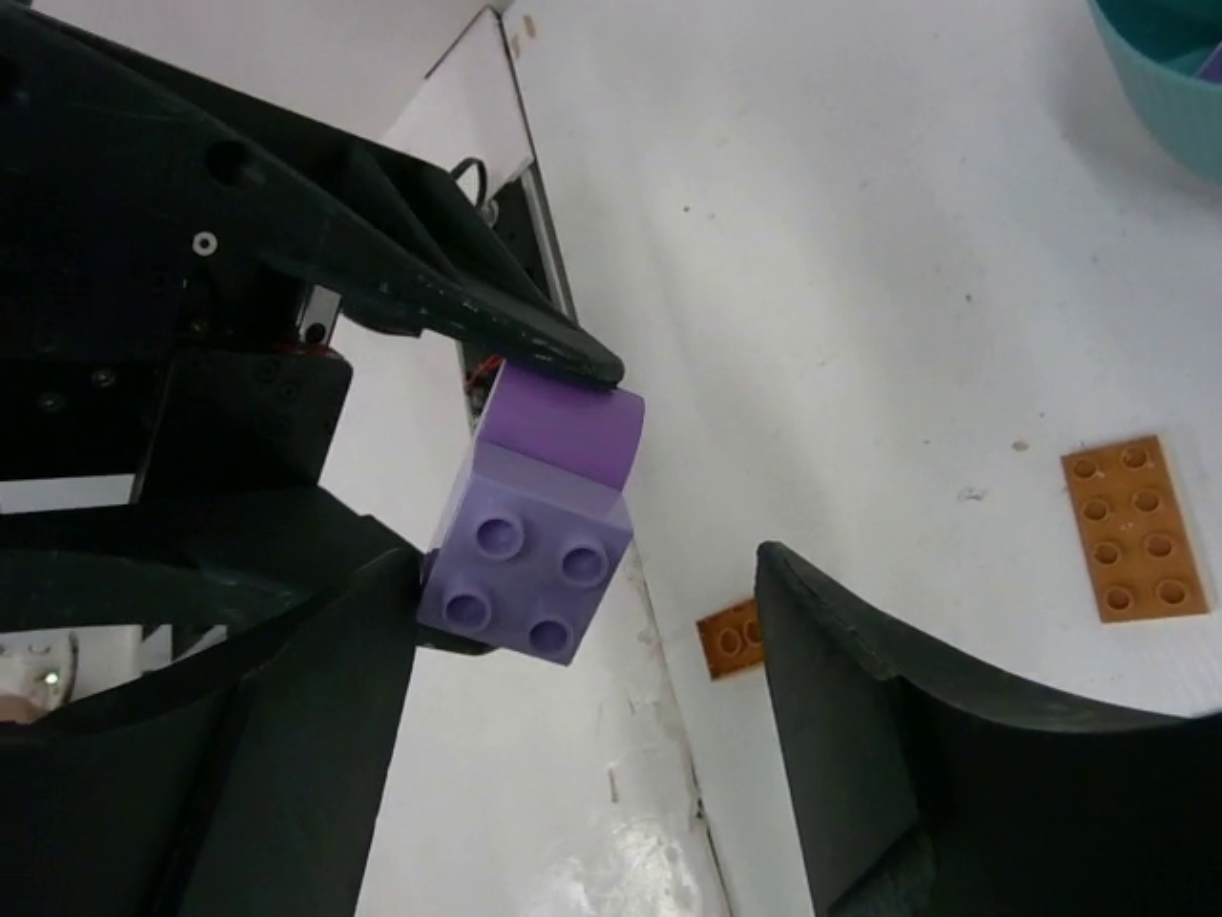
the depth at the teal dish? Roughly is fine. From where the picture was taken, the teal dish is about 26 cm away.
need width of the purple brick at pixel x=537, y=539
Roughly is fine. Width-wise, the purple brick at pixel x=537, y=539 comes in at 3 cm.
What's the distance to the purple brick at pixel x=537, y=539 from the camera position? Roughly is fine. Looking through the camera, the purple brick at pixel x=537, y=539 is about 13 cm away.
